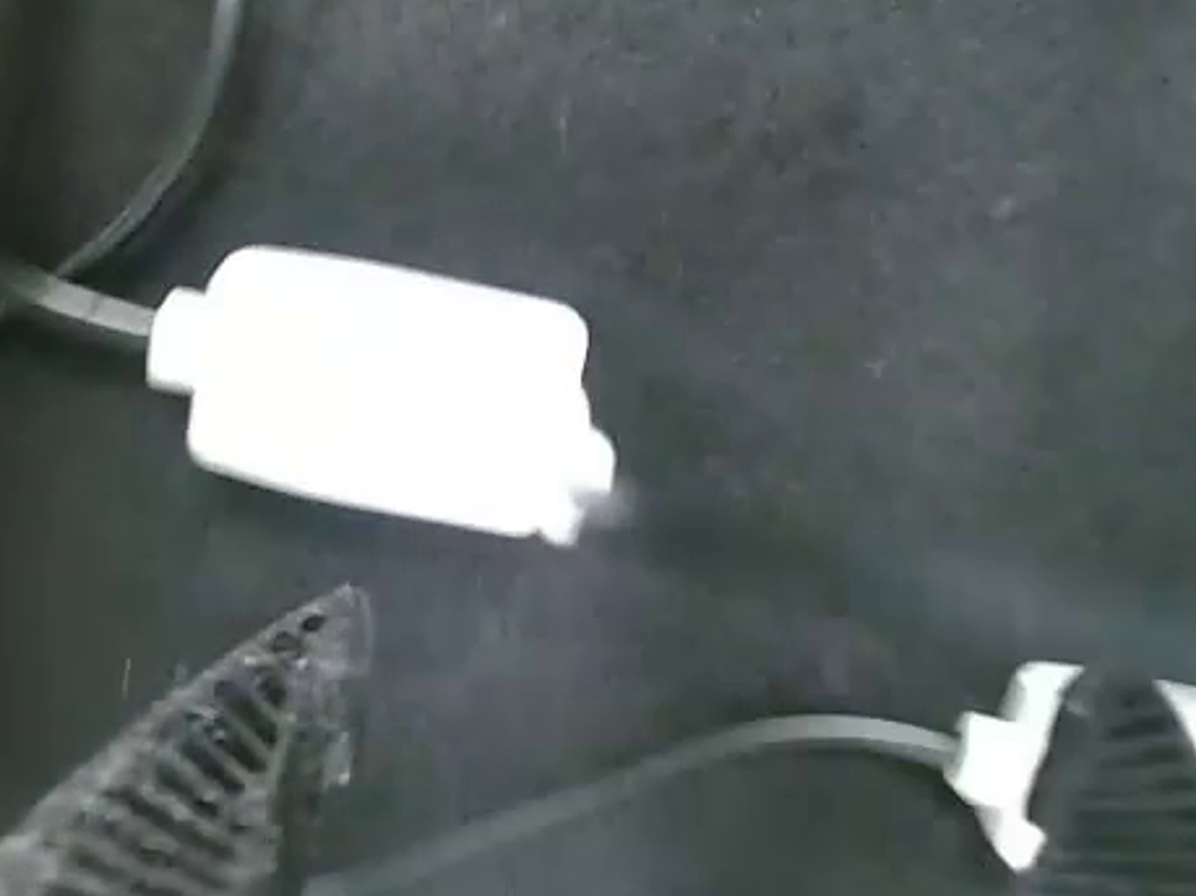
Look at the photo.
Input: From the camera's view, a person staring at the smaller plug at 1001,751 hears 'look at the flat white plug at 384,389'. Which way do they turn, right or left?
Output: left
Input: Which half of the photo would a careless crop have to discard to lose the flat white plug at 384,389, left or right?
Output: left
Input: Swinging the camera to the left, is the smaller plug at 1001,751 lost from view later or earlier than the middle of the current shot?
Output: earlier
